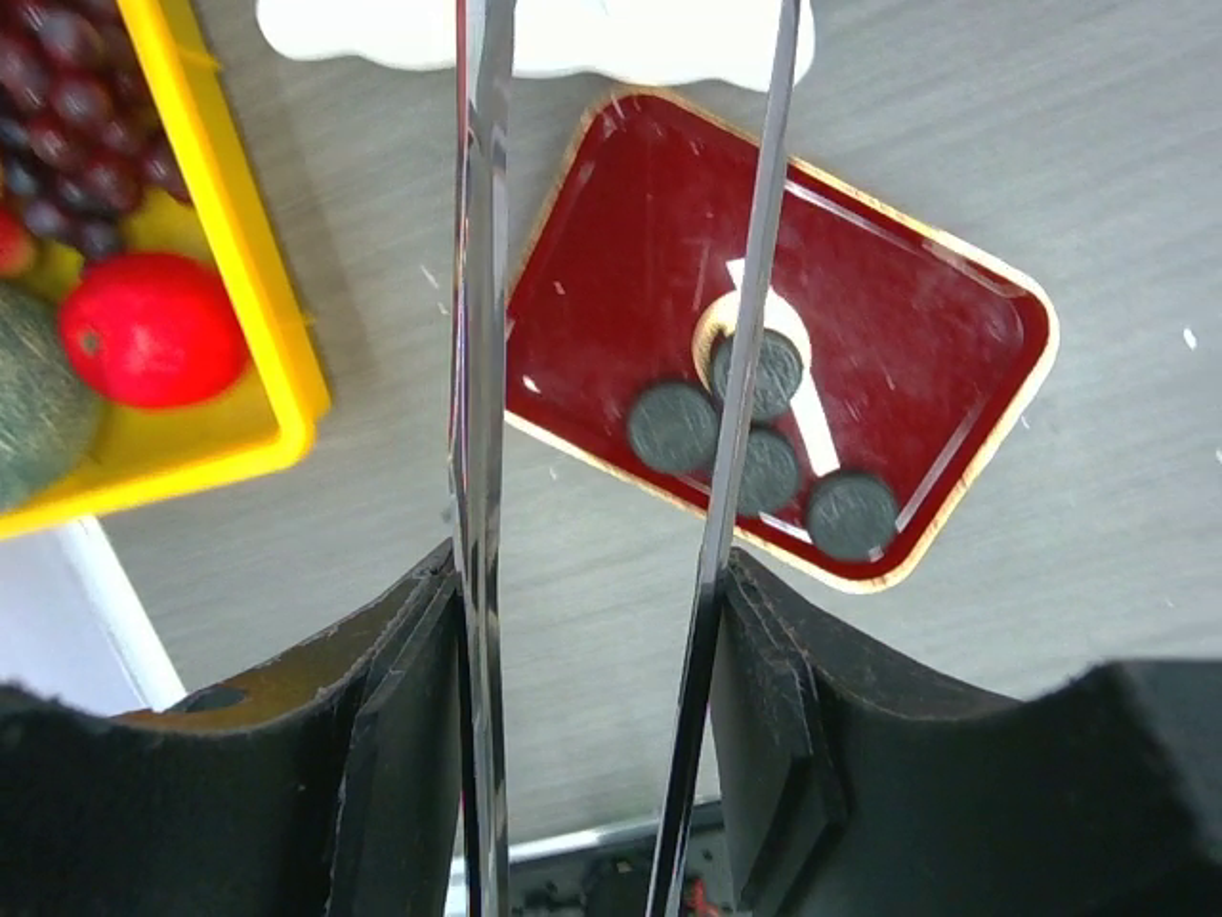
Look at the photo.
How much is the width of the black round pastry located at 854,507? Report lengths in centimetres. Roughly 4.4 cm.
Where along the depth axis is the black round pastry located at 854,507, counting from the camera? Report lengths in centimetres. Roughly 37.1 cm.
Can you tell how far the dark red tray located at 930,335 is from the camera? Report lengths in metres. Roughly 0.358 m.
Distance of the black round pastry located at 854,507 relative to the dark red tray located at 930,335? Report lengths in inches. Roughly 3.6 in.
